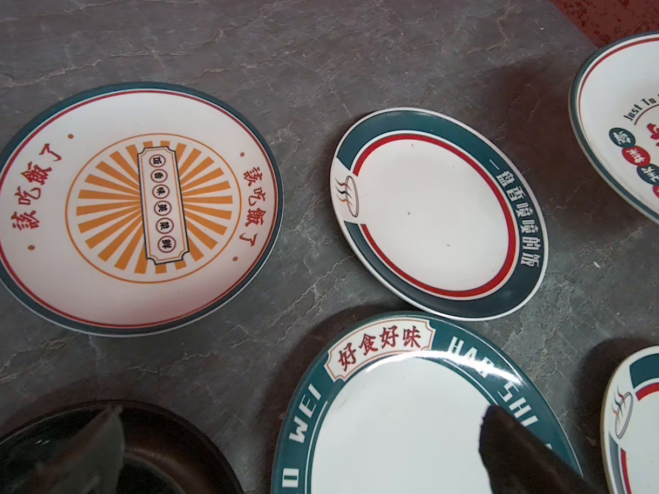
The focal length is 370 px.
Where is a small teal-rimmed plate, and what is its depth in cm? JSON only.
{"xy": [438, 212], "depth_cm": 29.9}
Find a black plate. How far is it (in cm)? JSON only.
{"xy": [168, 482], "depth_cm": 17.6}
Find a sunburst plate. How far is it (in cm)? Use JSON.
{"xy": [131, 207], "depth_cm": 24.5}
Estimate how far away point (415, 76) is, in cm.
38.7
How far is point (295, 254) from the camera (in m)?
0.261
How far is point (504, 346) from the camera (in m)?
0.261
